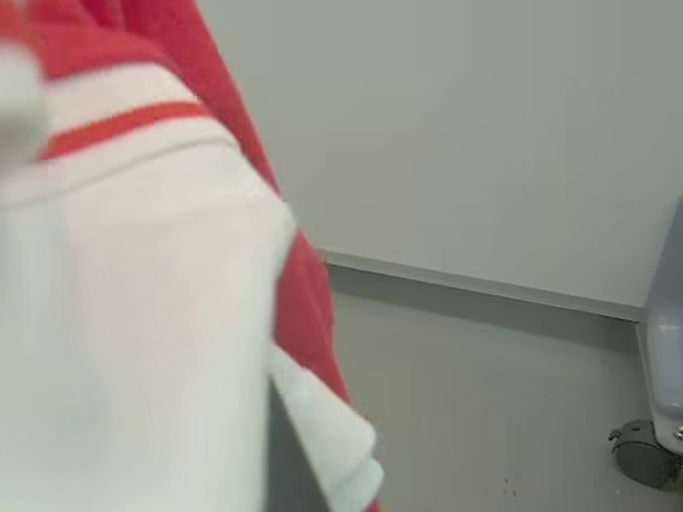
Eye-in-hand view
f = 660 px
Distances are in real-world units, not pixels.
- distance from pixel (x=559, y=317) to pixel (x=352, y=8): 489 millimeters
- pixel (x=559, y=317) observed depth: 964 millimeters
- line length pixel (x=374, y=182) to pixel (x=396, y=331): 199 millimeters
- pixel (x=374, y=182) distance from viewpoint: 856 millimeters
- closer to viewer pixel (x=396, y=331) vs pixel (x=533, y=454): pixel (x=533, y=454)
